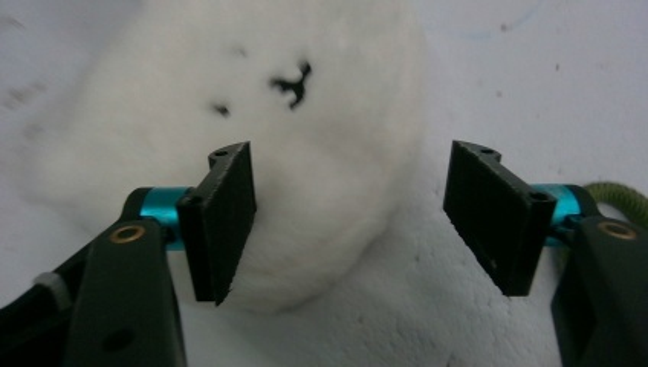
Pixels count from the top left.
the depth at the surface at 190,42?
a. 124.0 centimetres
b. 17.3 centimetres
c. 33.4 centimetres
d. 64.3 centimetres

b. 17.3 centimetres

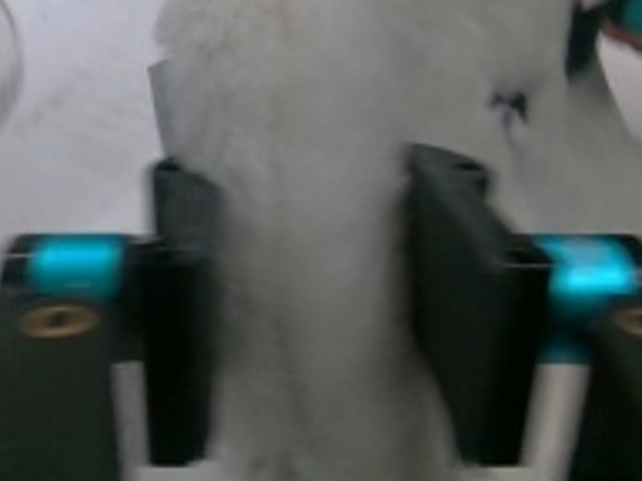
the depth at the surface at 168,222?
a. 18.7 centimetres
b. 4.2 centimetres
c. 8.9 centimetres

c. 8.9 centimetres

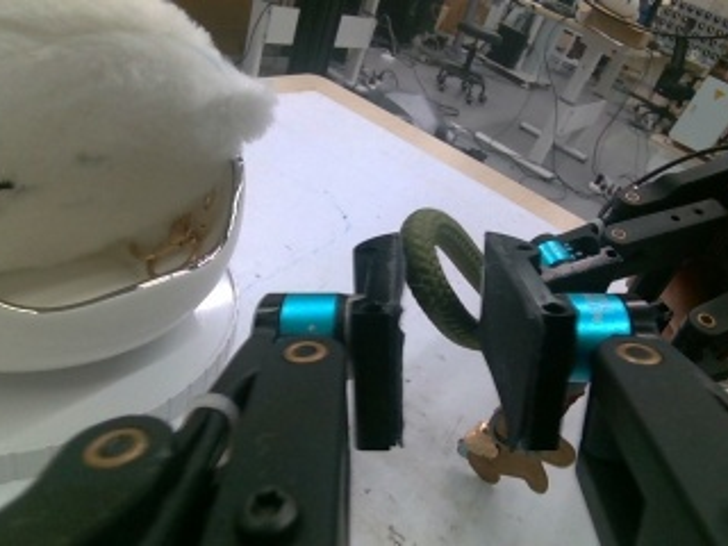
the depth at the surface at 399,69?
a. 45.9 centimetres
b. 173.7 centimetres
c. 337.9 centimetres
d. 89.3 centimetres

c. 337.9 centimetres

